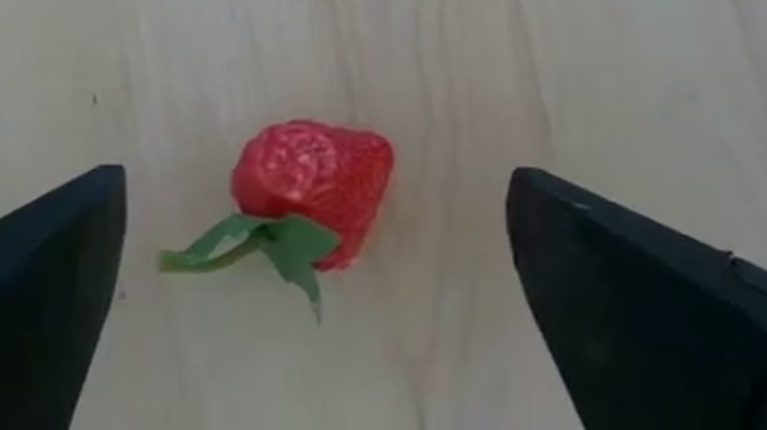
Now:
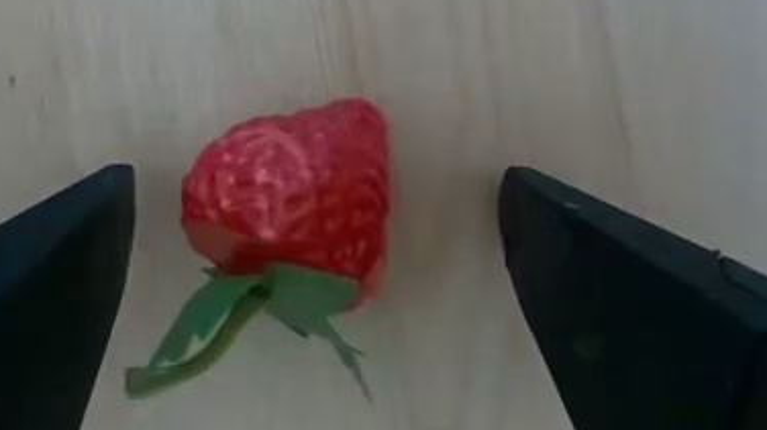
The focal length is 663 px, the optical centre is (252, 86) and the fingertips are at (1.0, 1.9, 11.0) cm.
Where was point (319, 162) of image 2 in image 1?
[343, 160]
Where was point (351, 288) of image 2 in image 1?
[337, 238]
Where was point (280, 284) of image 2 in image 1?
[289, 231]
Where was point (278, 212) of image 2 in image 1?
[307, 184]
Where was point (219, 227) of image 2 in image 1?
[261, 183]
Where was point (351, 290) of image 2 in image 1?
[336, 240]
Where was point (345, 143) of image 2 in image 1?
[363, 152]
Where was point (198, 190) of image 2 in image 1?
[255, 157]
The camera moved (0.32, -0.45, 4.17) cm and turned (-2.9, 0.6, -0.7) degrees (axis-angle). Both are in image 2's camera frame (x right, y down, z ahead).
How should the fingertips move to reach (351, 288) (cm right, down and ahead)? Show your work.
Same point in image 1: (337, 238)
Lens distortion: small
Without the rotation = (337, 238) rotated by (2.9, -0.6, 0.7) degrees = (327, 204)
Disparity in y = 204 − 288 = -84 px
Pixels from centre = 204 − 86 = 118 px
Depth = (focal length × move down − pixels from centre × move ahead) ÷ disparity = (663 × (-0.45) − 118 × 4.17) ÷ (-84) = (-298.35 − 492.06) ÷ (-84) = -790.41 ÷ (-84) = 9.4 cm
Right of the camera = (x − centre x) × depth ÷ focal length = (351 − 252) × 9.4 ÷ 663 = 1.4 cm
Down from the camera = (y − centre y) × depth ÷ focal length = (288 − 86) × 9.4 ÷ 663 = 2.9 cm
Offset = (right, down, depth) − fingertips = (1.4, 2.9, 9.4) − (1.0, 1.9, 11.0) = (0.4, 1.0, -1.6) cm
Is that point where the fingertips would close? yes
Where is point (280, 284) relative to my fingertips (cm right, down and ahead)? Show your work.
Same point in image 1: (289, 231)
Lens distortion: small
Without the rotation = (289, 231) rotated by (2.9, -0.6, 0.7) degrees = (280, 197)
Disparity in y = 197 − 284 = -87 px
Pixels from centre = 197 − 86 = 111 px
Depth = (focal length × move down − pixels from centre × move ahead) ÷ disparity = (663 × (-0.45) − 111 × 4.17) ÷ (-87) = (-298.35 − 462.87) ÷ (-87) = -761.22 ÷ (-87) = 8.7 cm
Right of the camera = (x − centre x) × depth ÷ focal length = (280 − 252) × 8.7 ÷ 663 = 0.4 cm
Down from the camera = (y − centre y) × depth ÷ focal length = (284 − 86) × 8.7 ÷ 663 = 2.6 cm
Offset = (right, down, depth) − fingertips = (0.4, 2.6, 8.7) − (1.0, 1.9, 11.0) = (-0.6, 0.7, -2.3) cm
Is that point where the fingertips would close? yes
